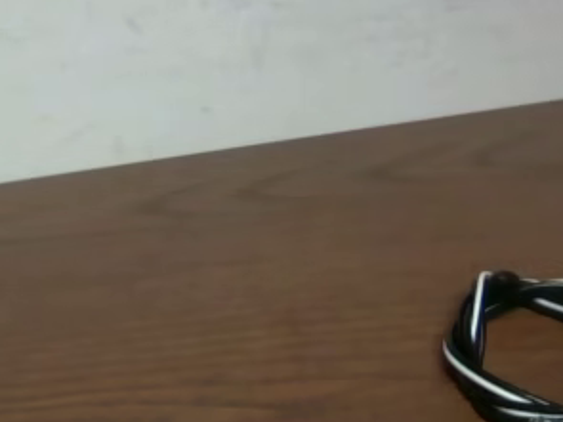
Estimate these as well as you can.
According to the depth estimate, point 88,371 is 35.3 centimeters from the camera.
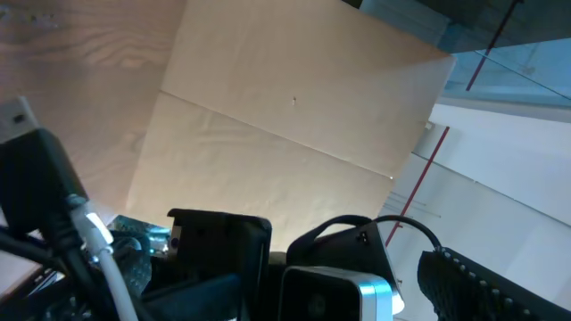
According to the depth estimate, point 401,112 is 88.7 centimeters from the camera.
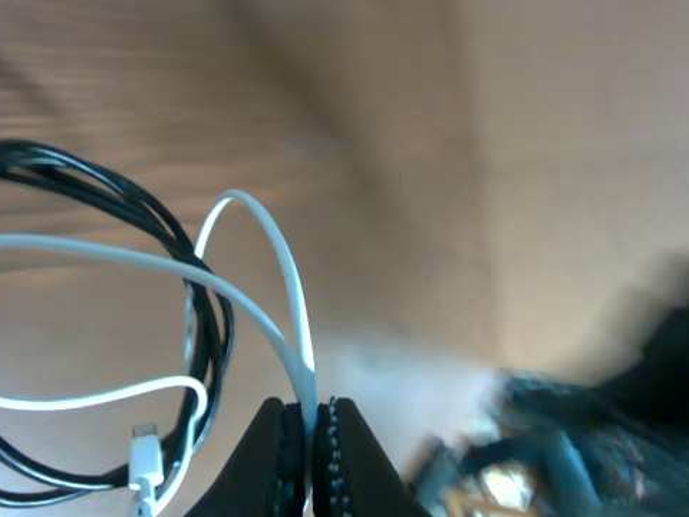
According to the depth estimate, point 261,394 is 38.9 centimeters from the camera.
